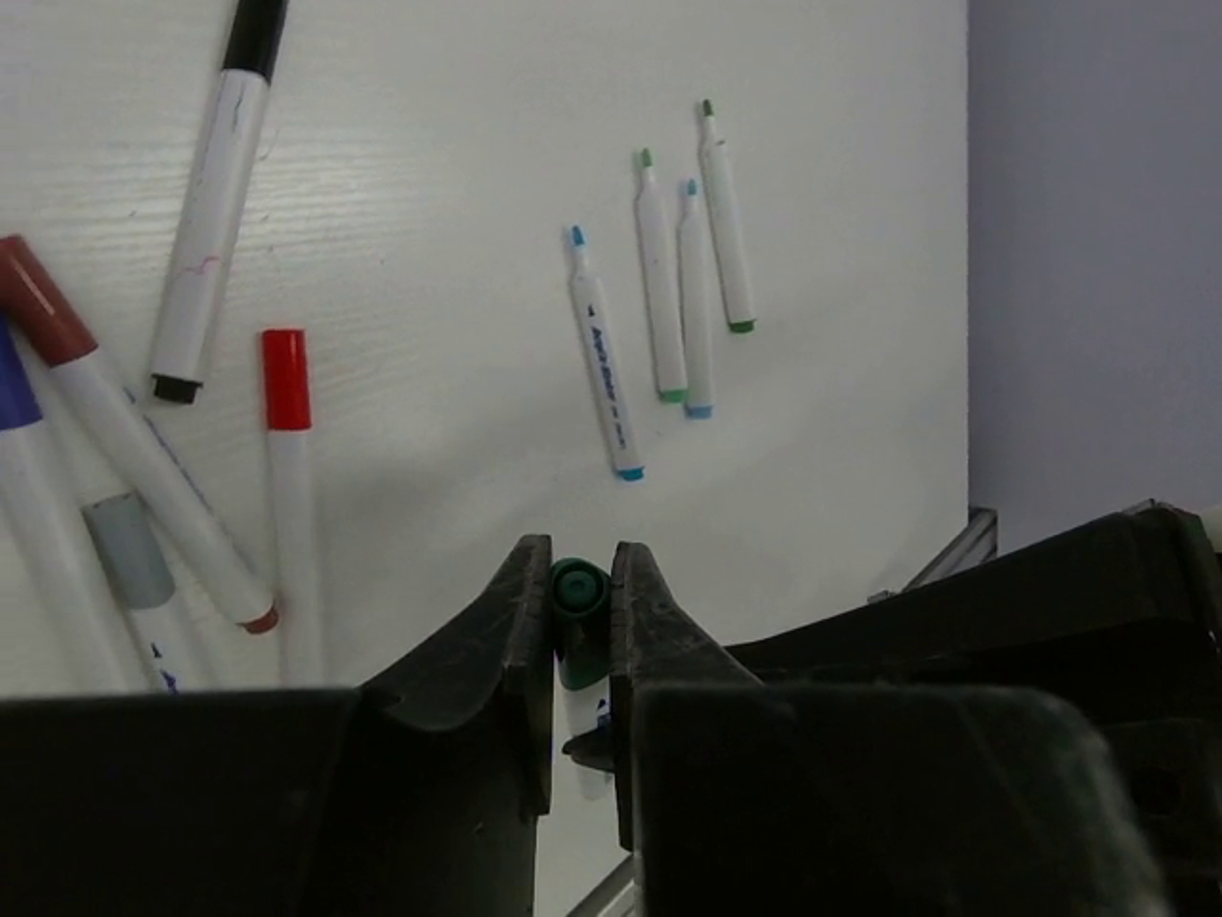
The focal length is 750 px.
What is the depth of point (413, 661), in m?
0.085
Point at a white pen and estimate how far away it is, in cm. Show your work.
Position in the image: (587, 287)
Endpoints: (573, 228), (629, 480)
Size in pixels = sqrt((629 - 573)^2 + (480 - 228)^2) = 258 px
Actual size: about 11.1 cm
Distance from the camera = focal length * actual size / size in pixels = 750 * 11.1 / 258 = 32.3 cm
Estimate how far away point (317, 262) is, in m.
0.229
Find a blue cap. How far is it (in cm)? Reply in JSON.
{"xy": [20, 409], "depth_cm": 17.7}
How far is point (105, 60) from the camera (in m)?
0.185
